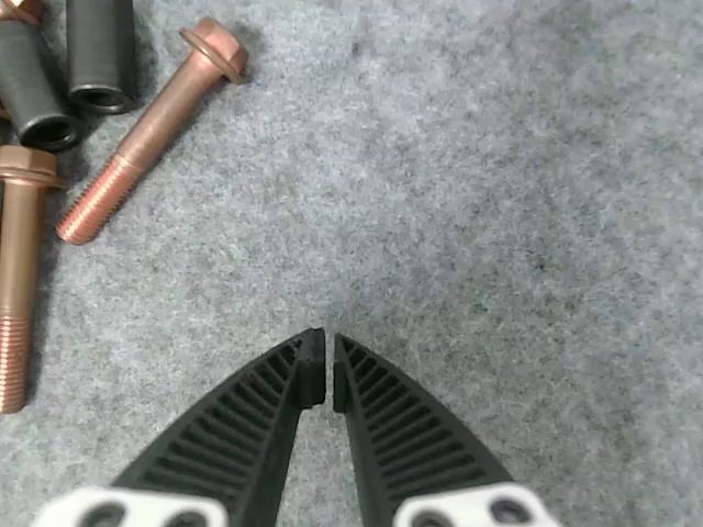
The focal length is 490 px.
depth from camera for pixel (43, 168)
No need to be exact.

about 0.14 m

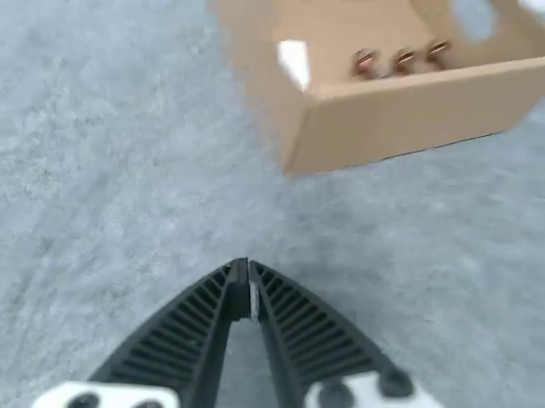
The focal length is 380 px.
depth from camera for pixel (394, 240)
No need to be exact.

about 0.23 m

